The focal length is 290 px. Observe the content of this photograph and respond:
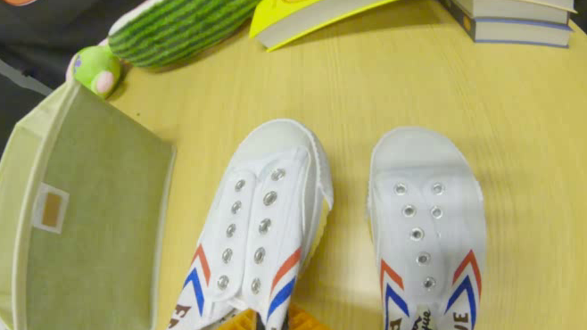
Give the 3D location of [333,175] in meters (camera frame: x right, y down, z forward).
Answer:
(0.037, 0.011, 0.267)

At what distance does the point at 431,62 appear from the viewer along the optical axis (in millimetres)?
289

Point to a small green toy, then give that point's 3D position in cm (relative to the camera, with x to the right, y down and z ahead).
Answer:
(95,69), at (-39.0, -23.7, 44.8)

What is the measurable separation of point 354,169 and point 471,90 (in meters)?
0.17

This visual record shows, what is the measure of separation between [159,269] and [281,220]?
217 millimetres

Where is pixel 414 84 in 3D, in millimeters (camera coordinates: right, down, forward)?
(133, -104, 285)

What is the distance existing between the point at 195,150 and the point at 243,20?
26.5 centimetres

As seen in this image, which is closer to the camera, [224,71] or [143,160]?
[143,160]

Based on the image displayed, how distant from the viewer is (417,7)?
33.9 centimetres

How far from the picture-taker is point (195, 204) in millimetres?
299

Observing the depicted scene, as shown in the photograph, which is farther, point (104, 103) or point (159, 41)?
point (159, 41)

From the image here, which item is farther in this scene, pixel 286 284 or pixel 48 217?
pixel 48 217

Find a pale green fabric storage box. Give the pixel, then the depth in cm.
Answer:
[84,224], 20.1 cm

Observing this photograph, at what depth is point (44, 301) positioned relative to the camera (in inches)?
5.27

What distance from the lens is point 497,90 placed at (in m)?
0.24

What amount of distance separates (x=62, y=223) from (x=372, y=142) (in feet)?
0.97

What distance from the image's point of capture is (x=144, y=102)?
437 mm

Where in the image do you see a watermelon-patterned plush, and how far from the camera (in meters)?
[186, 17], 0.351 meters

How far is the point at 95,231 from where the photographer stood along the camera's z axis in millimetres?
213

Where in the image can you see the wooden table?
(539, 161)

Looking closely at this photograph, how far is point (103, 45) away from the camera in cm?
49.1
